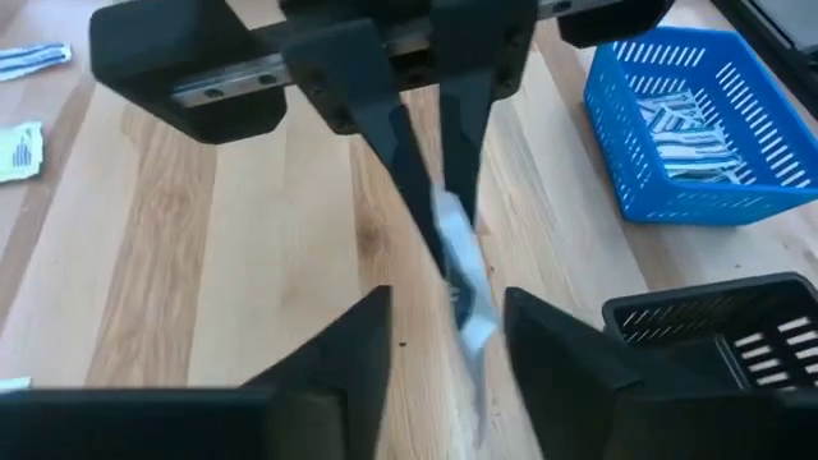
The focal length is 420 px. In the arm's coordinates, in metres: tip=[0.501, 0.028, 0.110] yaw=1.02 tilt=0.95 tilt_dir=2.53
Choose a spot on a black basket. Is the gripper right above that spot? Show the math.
Black basket: pixel (734, 327)
Spot straight below the gripper: (409, 397)
Gap right in the image ≈ 0.179 m
Gap up in the image ≈ 0.036 m
Image right, in the arm's axes = (cos(yaw), sin(yaw)) = (cos(1.02), sin(1.02)) = (0.523, 0.852)
Image up, in the arm's axes = (-sin(yaw), cos(yaw)) = (-0.852, 0.523)
Move = gap right × image right + gap up × image up = 0.179 × (0.523, 0.852) + 0.036 × (-0.852, 0.523) = (0.063, 0.171) m
Target = tip + move = (0.501, 0.028) + (0.063, 0.171) = (0.564, 0.199) m
Distance to move = √(0.063² + 0.171²) = 0.182 m
Lined up (within 0.02 m)? 0.182 ≥ 0.02, so no
